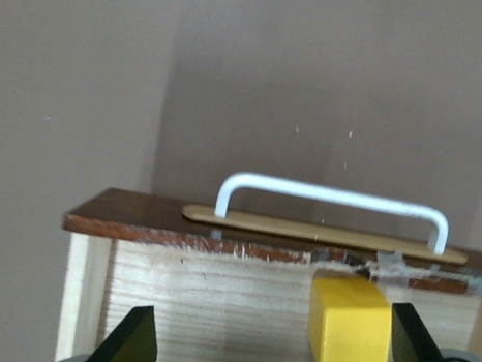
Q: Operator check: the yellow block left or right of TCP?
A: Right, I think.
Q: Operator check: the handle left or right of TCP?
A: Left, I think.
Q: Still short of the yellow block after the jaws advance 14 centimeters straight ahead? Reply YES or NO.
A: NO
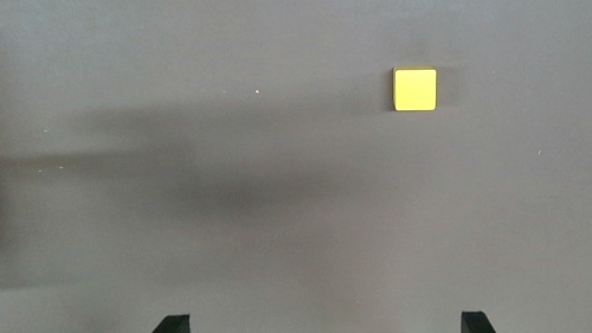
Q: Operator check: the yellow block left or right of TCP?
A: Right, I think.
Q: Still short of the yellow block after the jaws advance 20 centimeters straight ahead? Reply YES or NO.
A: YES
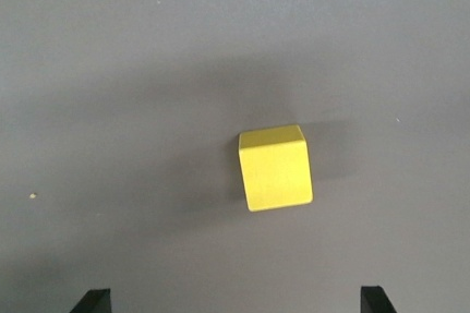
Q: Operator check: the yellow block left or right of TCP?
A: Right, I think.
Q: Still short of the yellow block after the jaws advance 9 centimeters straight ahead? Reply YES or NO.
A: YES
